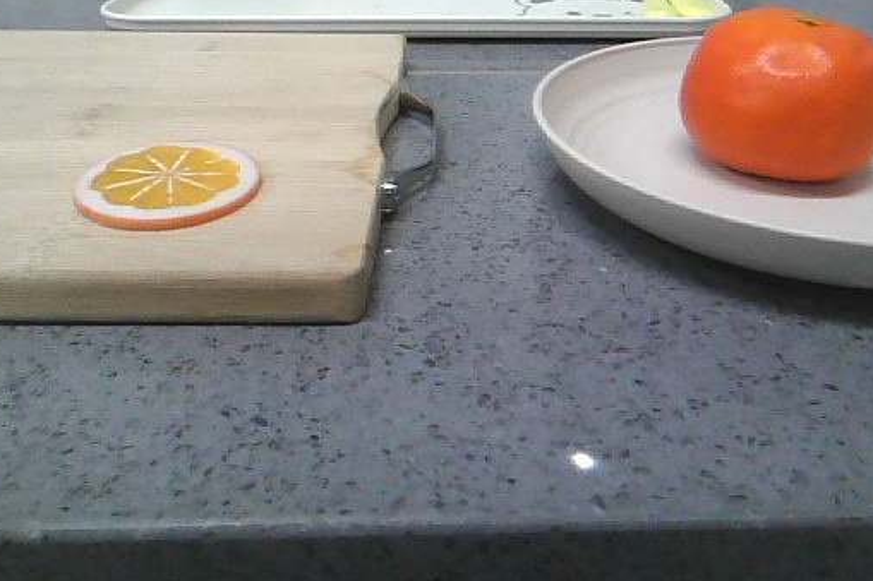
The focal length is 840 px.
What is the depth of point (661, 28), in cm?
47.9
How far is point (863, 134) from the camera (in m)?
0.284
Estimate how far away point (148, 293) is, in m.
0.229
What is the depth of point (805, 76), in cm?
27.8
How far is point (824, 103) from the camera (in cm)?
27.6
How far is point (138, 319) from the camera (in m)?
0.232
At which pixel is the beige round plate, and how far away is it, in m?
(613, 119), 0.363 m
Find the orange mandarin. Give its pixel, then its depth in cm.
(772, 91), 28.0 cm
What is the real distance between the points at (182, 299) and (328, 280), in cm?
4.0
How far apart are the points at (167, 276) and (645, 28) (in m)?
0.332
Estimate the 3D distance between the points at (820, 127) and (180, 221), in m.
0.206
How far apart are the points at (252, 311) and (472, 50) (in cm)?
29.0
